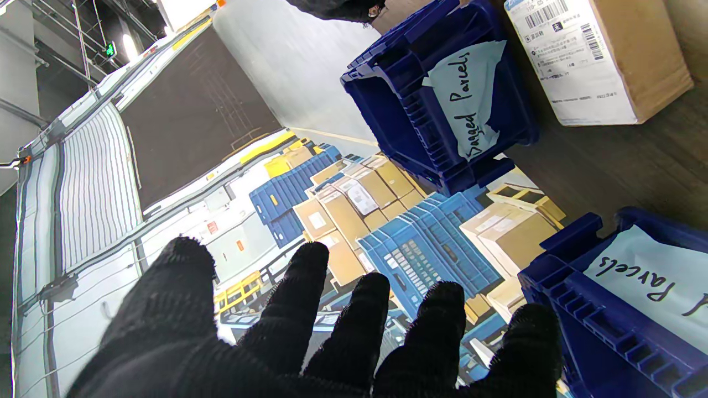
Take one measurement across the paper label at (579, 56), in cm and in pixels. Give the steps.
Physical size ~ 6.2 cm
Opposite edges: (538, 76), (606, 45)
Size in pixels = sqrt((606 - 538)**2 + (76 - 45)**2) = 75 px
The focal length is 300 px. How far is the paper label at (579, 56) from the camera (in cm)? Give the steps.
Distance = focal length * physical size / size in pixels = 300 * 6.2 / 75 = 24.8 cm
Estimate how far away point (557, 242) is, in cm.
32.7
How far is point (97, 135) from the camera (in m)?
0.90
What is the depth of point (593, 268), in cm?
29.7
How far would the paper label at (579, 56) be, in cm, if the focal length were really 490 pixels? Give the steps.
Distance = focal length * physical size / size in pixels = 490 * 6.2 / 75 = 40.5 cm
